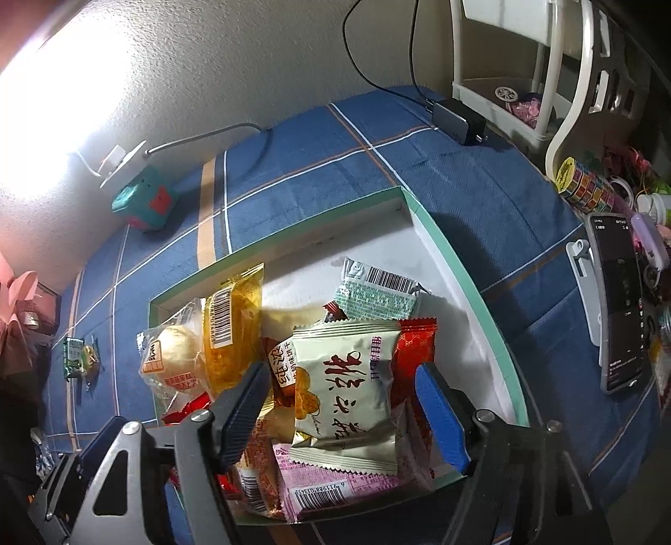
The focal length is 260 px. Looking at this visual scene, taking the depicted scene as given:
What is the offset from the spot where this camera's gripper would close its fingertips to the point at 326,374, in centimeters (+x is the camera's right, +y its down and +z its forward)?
(-0.8, 0.5, 0.1)

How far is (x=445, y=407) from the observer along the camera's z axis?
78 mm

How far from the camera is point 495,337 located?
156 mm

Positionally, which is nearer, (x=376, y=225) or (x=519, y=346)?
(x=519, y=346)

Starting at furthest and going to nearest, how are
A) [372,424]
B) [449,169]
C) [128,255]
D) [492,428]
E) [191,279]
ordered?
[128,255] → [449,169] → [191,279] → [372,424] → [492,428]

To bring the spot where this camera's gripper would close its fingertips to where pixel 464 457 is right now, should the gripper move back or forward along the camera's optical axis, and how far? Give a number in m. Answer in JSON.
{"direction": "back", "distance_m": 0.070}

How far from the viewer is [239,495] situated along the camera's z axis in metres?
0.13

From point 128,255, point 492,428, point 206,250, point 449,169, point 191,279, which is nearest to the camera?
point 492,428

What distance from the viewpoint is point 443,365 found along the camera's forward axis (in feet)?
0.59

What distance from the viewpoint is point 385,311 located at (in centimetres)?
17.6

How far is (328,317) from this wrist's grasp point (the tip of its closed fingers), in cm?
3.9

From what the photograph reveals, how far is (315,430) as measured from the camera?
0.13m

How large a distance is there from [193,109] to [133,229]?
241mm

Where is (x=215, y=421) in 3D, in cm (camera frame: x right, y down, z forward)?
(-4.2, 4.3, 7.2)

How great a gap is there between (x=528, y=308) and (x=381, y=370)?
0.512ft

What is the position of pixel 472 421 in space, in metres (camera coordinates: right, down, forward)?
(0.043, 0.041, 0.069)

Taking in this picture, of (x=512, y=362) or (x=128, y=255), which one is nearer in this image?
(x=512, y=362)

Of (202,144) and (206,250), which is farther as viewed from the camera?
(202,144)

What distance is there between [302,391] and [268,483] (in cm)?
8.4

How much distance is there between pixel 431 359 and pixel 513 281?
11.5 centimetres

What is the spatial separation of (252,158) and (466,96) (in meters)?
0.41

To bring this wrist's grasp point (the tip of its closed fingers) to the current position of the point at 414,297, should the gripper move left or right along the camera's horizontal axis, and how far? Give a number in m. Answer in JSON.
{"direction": "right", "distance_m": 0.051}

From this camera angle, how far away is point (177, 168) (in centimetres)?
35.3

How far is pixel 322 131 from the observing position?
0.32 m

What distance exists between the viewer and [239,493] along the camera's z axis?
13.1 cm

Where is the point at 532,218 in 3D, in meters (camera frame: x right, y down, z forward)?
(0.206, -0.082, 0.210)

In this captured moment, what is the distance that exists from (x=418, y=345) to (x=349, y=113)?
36.6 cm
